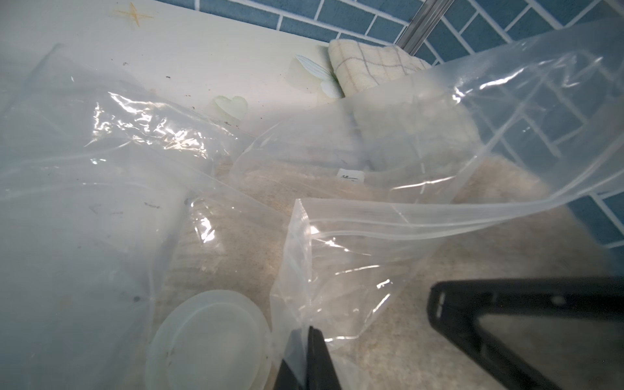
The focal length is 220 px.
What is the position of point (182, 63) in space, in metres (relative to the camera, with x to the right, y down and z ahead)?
(-0.124, -0.137, 0.220)

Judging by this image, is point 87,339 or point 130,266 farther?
point 130,266

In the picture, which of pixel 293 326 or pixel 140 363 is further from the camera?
pixel 140 363

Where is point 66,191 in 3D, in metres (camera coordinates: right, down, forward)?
(-0.148, -0.010, 0.135)

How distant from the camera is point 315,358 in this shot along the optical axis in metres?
0.074

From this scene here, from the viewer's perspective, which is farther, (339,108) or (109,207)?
(339,108)

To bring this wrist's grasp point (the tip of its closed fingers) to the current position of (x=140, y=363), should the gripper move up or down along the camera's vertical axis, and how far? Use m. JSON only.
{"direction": "down", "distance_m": 0.027}

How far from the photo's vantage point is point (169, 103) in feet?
0.633

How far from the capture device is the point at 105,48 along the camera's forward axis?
0.192 metres

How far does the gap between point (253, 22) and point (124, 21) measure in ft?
0.581

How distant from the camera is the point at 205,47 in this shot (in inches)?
9.62

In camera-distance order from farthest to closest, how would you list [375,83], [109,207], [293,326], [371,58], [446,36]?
[446,36] > [371,58] > [375,83] > [109,207] > [293,326]

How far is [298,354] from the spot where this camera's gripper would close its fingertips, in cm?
1.9

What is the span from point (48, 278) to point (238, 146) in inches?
5.65

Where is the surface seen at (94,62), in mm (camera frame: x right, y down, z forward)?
(-175, -115, 182)

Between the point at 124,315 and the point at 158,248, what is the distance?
3.8 centimetres

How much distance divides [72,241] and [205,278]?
7.6cm

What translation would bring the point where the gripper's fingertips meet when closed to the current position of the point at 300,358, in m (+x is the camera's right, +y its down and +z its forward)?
(-0.001, -0.003, -0.020)

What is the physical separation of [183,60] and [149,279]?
0.675ft

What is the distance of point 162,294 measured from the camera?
132mm

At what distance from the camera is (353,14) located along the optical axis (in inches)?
14.99

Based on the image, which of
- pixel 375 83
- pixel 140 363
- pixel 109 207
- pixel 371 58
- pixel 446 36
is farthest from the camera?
pixel 446 36

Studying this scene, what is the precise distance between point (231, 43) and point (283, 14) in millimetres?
129

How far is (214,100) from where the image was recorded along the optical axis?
215 millimetres

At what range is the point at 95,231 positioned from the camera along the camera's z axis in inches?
5.20

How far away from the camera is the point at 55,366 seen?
4.07 inches

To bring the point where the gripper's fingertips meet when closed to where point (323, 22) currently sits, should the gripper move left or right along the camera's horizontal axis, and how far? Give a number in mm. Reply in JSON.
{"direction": "right", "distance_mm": 32}
